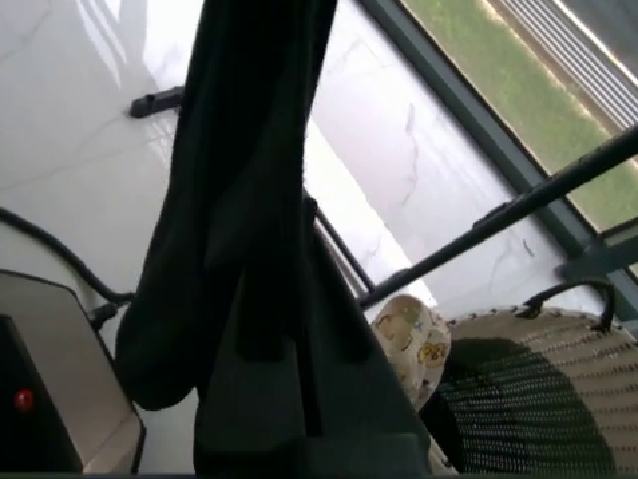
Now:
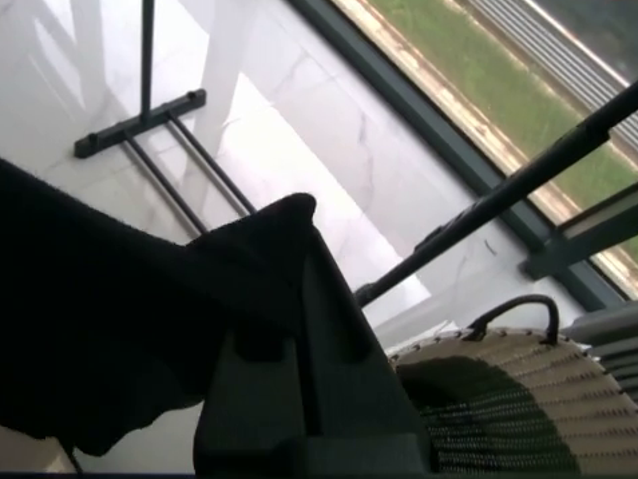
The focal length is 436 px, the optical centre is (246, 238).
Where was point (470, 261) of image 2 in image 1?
[507, 260]
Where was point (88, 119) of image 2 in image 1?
[145, 81]
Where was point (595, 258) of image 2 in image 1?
[632, 269]
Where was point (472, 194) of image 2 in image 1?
[512, 192]
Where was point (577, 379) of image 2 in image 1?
[624, 369]
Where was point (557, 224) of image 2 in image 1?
[598, 230]
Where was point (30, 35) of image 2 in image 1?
out of view
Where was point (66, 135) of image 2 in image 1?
[122, 94]
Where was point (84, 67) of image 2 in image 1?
[144, 31]
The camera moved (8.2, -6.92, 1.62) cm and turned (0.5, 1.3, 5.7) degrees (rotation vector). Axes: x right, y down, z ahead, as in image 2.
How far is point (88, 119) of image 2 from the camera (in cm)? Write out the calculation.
Same point in image 1: (145, 81)
Lens distortion: small
Without the rotation = (145, 81) rotated by (-0.5, -1.3, -5.7) degrees = (120, 96)
Disparity in x = 120 − 88 = 32 px
Pixels from centre = 120 − 246 = -126 px
Depth = (focal length × move right − pixels from centre × move ahead) ÷ disparity = (436 × 8.2 − (-126) × 1.62) ÷ 32 = (3575.2 − (-204.12)) ÷ 32 = 3779.32 ÷ 32 = 118.1 cm
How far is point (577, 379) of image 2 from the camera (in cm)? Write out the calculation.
Same point in image 1: (624, 369)
Lens distortion: too large to triangulate
Estimated depth ≈ 69.4 cm
